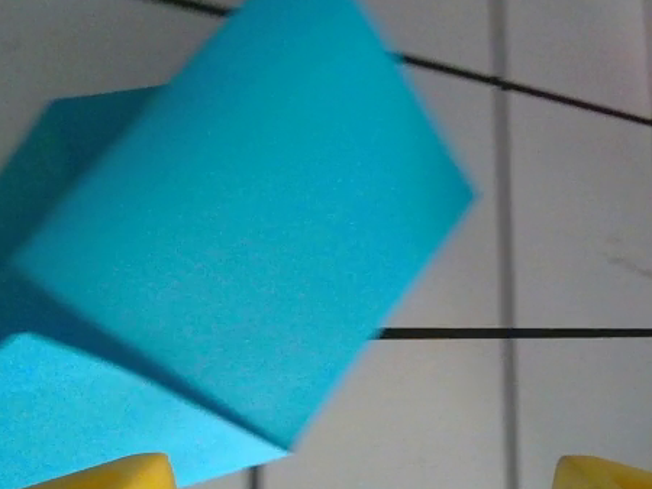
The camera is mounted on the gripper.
**Which is at a greater distance from the camera, pixel (486, 470) or pixel (178, 188)?**
pixel (486, 470)

**Give me the depth of the blue sheet at (242, 256). Use mm. Digits only.**
150

**Give me the depth of pixel (55, 261). Use mm. Digits only.**
127

**Out of pixel (67, 261) and pixel (367, 88), which one is the farther away?**
pixel (367, 88)

**Give me the direct distance from the blue sheet at (242, 256) to pixel (428, 165). Use mm. Digits only.**
63

**What's the range from the camera to pixel (199, 439) (mm)? Digits only.**
153

**Calculate the distance from pixel (367, 88) to pixel (199, 439). Use mm. Digits only.**
104

**Where along the depth axis is pixel (428, 165), counting from the camera (mm)? Digits only.**
173

